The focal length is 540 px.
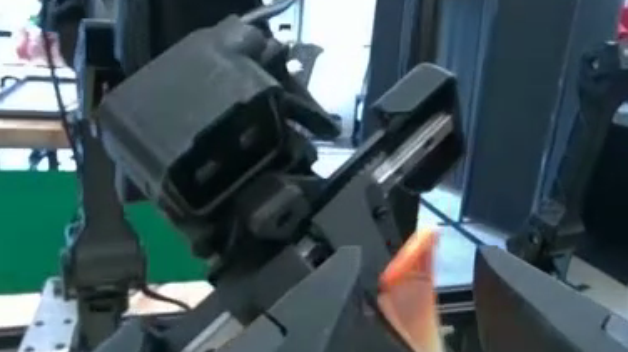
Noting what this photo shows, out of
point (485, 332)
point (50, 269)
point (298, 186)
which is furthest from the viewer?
point (50, 269)

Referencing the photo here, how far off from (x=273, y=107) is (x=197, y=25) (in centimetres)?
7.2

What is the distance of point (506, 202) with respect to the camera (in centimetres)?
327.6

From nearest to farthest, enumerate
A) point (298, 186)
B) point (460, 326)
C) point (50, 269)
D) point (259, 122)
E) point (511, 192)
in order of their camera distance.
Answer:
point (259, 122)
point (298, 186)
point (460, 326)
point (50, 269)
point (511, 192)

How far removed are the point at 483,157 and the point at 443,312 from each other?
9.329 ft

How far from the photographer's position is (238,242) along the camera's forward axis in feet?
0.632

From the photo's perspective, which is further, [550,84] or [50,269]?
[550,84]

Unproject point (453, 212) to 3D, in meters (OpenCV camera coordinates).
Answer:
(0.960, 0.252, 3.634)

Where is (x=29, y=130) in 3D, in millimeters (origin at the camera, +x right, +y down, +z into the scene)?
(-875, -139, 1766)

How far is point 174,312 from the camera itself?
723 mm

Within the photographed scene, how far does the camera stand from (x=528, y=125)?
3.127 m

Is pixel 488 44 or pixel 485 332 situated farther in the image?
pixel 488 44

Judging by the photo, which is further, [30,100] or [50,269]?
[30,100]

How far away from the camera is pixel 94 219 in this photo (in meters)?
0.591

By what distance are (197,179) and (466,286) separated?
739 mm

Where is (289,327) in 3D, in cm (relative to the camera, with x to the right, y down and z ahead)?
(-0.3, 2.0, 7.1)

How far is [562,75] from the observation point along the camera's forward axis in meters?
2.917

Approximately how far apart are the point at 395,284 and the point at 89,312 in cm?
55.9

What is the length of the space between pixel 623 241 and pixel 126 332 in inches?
122.77

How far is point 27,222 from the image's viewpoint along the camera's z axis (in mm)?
1741

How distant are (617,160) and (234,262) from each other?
10.246 ft

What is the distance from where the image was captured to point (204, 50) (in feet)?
0.573

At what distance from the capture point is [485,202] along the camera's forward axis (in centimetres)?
341.7
